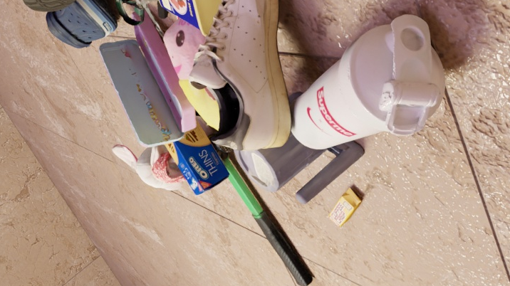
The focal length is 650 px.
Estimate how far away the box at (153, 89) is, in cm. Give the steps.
Edge pixels: (134, 28), (183, 136)
Real span parallel to the image plane ≈ 18.1 cm
Span in the image = √((183 - 134)² + (136 - 28)²) = 119 px
Depth = focal length × real span / span in the image = 650 × 18.1 / 119 = 98.9 cm
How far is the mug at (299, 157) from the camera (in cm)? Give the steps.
Edge pixels: (236, 154), (353, 164)
Real span parallel to the image plane ≈ 14.3 cm
Span in the image = √((353 - 236)² + (164 - 154)²) = 117 px
Depth = focal length × real span / span in the image = 650 × 14.3 / 117 = 79.4 cm
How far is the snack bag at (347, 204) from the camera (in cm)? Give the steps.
Edge pixels: (354, 188), (331, 220)
Real span parallel to the image plane ≈ 5.4 cm
Span in the image = √((354 - 331)² + (220 - 188)²) = 39 px
Depth = focal length × real span / span in the image = 650 × 5.4 / 39 = 90.0 cm
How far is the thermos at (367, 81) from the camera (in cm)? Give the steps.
Edge pixels: (303, 145), (427, 23)
Real span parallel to the image plane ≈ 17.3 cm
Span in the image = √((427 - 303)² + (145 - 23)²) = 174 px
Depth = focal length × real span / span in the image = 650 × 17.3 / 174 = 64.6 cm
